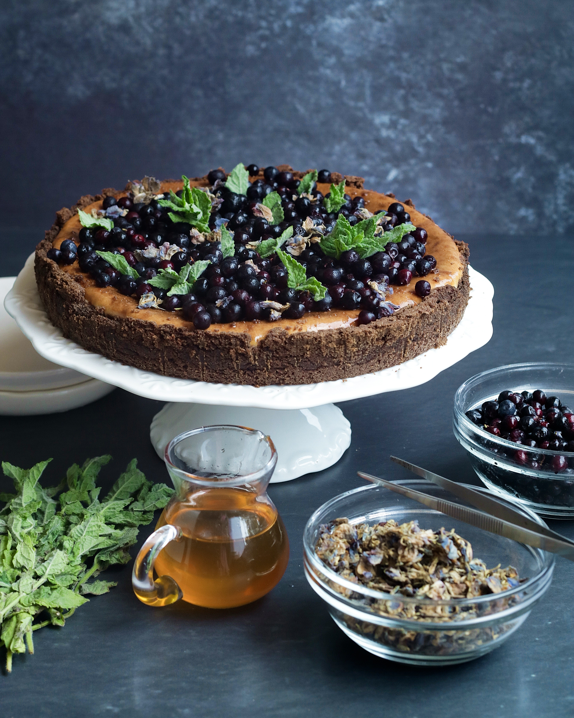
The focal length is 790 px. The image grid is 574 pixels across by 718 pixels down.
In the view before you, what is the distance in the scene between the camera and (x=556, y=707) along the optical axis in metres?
1.48

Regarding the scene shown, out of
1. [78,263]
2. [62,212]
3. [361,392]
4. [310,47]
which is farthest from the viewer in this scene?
[310,47]

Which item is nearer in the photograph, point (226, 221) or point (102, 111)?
point (226, 221)

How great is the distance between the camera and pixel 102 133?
466cm

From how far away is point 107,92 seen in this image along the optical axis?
14.9 ft

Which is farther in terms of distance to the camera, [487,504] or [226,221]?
[226,221]

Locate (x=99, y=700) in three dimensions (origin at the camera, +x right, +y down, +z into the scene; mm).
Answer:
(-357, 649, 1491)

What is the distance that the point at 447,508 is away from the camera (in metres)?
1.60

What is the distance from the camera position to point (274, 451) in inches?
63.8

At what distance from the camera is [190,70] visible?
4500mm

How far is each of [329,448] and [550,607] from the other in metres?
0.77

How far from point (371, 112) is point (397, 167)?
14.5 inches

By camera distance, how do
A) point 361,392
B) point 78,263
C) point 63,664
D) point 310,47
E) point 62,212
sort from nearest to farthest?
point 63,664 → point 361,392 → point 78,263 → point 62,212 → point 310,47

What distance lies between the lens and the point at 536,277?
3.74 metres

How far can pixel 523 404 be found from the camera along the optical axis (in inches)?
82.4

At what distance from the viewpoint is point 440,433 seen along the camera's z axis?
7.95ft

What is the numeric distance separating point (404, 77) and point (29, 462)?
324 centimetres

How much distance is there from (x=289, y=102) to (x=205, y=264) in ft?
9.38

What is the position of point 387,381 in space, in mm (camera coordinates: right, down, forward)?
(249, 56, 1949)

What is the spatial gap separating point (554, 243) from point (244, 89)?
196cm

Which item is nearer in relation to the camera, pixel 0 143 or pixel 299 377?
pixel 299 377

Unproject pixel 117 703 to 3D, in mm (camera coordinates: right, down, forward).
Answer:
(-320, 651, 1485)

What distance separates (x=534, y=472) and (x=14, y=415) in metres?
1.59
